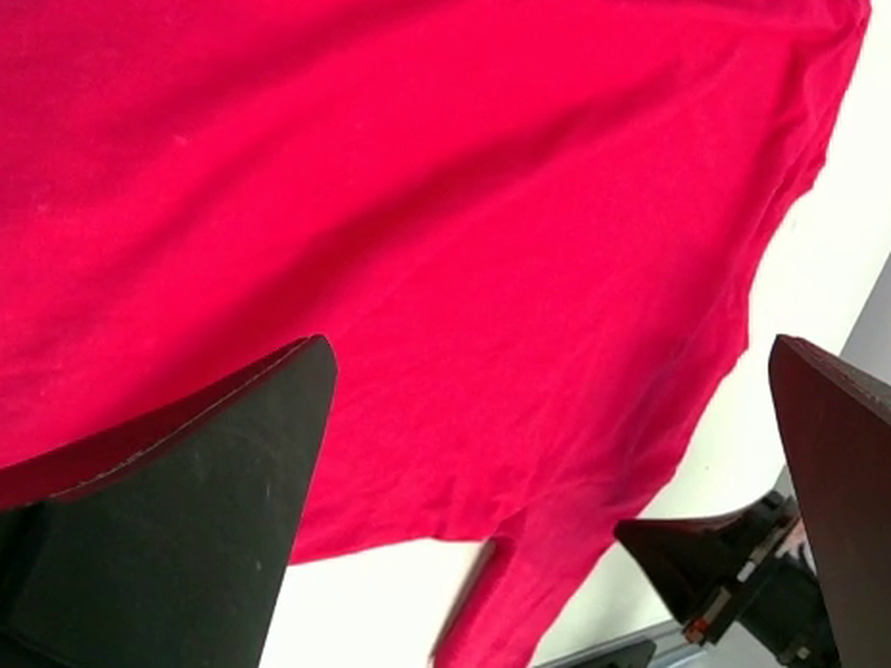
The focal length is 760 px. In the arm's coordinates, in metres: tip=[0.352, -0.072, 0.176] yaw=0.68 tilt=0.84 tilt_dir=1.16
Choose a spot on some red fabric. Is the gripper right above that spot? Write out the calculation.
Red fabric: at (444, 81)
Where the gripper would land: (217, 136)
Offset right in the image: about 0.092 m
Offset up in the image: about -0.002 m
Image right, in the arm's axes = (cos(yaw), sin(yaw)) = (cos(0.68), sin(0.68)) = (0.778, 0.629)
Image up, in the arm's axes = (-sin(yaw), cos(yaw)) = (-0.629, 0.778)
Move = offset right * image right + offset up * image up = 0.092 * (0.778, 0.629) + (-0.002) * (-0.629, 0.778) = (0.073, 0.056) m
Target = tip + move = (0.352, -0.072) + (0.073, 0.056) = (0.425, -0.016) m
Length of the move = sqrt(0.073^2 + 0.056^2) = 0.092 m
Lined up (within 0.02 m)? 0.092 >= 0.02, so no
